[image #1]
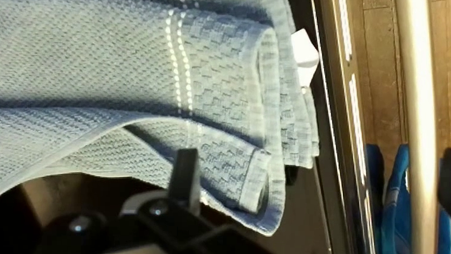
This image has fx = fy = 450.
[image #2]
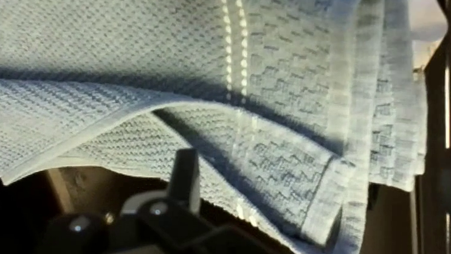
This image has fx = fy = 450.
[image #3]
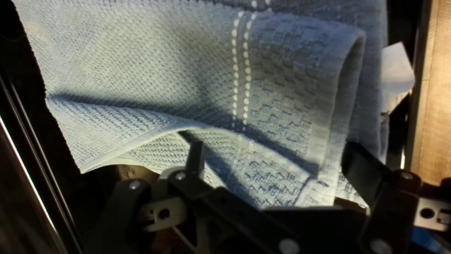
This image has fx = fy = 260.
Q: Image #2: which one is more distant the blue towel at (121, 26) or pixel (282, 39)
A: The blue towel at (121, 26).
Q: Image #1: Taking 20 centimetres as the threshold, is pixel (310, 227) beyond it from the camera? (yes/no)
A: Yes.
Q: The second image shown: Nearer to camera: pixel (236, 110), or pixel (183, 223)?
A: Pixel (183, 223).
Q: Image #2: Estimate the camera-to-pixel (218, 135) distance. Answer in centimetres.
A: 24.2 centimetres.
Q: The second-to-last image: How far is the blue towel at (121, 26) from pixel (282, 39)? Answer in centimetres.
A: 10.2 centimetres.
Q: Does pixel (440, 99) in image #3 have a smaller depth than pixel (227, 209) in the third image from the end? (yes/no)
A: No.
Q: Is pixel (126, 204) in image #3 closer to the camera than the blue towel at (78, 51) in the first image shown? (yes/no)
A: Yes.
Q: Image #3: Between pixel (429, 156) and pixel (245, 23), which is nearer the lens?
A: Pixel (245, 23).
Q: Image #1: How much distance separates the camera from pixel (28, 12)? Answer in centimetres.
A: 33.2 centimetres.
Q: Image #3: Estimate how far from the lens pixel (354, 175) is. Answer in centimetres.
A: 14.3 centimetres.
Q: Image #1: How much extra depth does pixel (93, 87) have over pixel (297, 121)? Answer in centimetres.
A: 5.9 centimetres.
